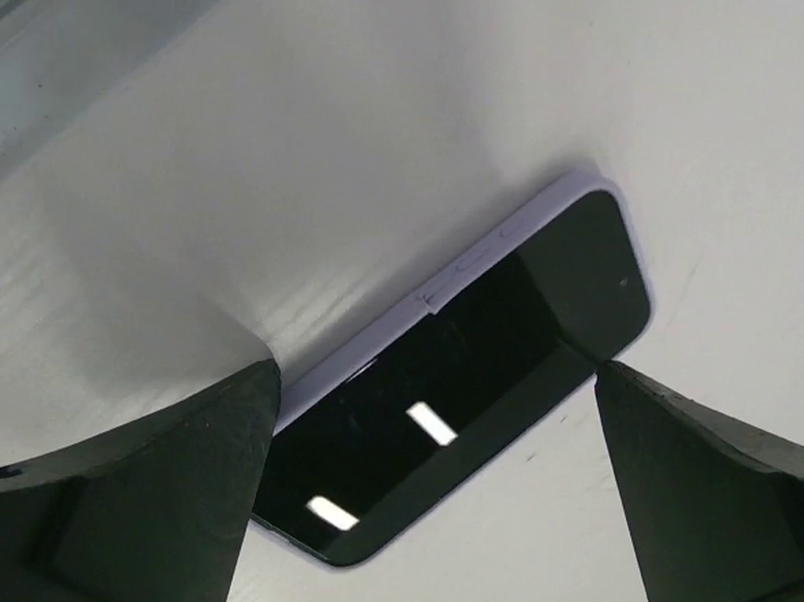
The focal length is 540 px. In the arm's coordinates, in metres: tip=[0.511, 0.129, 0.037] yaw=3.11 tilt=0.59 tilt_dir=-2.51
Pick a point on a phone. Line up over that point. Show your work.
Phone: at (465, 383)
Spot straight below the gripper: (413, 345)
Error right in the picture ~ 0.017 m
Error up in the picture ~ -0.018 m
Picture right, in the arm's axes = (cos(yaw), sin(yaw)) = (cos(3.11), sin(3.11)) = (-1.000, 0.032)
Picture up, in the arm's axes = (-sin(yaw), cos(yaw)) = (-0.032, -1.000)
Move = error right * picture right + error up * picture up = 0.017 * (-1.000, 0.032) + (-0.018) * (-0.032, -1.000) = (-0.016, 0.019) m
New position = tip + move = (0.511, 0.129) + (-0.016, 0.019) = (0.495, 0.148) m
Length of the move = sqrt((-0.016)**2 + 0.019**2) = 0.025 m
Already lined up (within 0.02 m)? 0.025 >= 0.02, so no
